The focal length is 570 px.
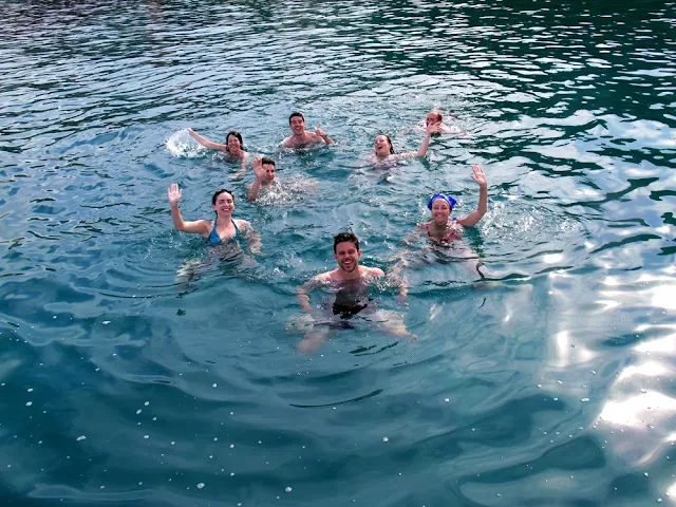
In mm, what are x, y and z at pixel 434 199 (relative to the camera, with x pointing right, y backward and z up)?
(1531, -9094, 862)

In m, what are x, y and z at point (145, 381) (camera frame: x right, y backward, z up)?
(-2.15, -6.41, -1.43)

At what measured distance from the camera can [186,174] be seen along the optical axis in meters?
12.5

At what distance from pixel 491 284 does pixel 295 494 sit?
4114 mm

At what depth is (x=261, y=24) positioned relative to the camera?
30.1 meters

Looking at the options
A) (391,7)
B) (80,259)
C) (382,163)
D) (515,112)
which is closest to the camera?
(80,259)

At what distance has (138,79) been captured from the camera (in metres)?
20.5

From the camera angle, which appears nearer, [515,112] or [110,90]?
[515,112]

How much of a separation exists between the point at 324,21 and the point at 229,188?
20.6m

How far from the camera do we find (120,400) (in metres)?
6.14

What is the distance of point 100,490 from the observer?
5.07 metres

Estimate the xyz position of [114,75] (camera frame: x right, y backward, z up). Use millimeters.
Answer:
(-8225, -21141, 6553)

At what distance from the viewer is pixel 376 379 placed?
6188mm

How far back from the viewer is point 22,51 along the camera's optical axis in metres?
26.5

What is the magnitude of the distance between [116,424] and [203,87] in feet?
50.6

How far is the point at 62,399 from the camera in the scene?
6.24 m

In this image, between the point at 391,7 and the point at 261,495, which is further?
the point at 391,7

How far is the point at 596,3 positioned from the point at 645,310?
26.3m

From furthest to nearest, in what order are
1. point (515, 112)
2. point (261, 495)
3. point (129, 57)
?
point (129, 57) → point (515, 112) → point (261, 495)

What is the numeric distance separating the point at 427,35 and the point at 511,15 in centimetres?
563

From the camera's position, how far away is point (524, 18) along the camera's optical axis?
87.5ft

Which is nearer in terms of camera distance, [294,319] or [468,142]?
[294,319]

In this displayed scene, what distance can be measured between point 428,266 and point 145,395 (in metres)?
4.28
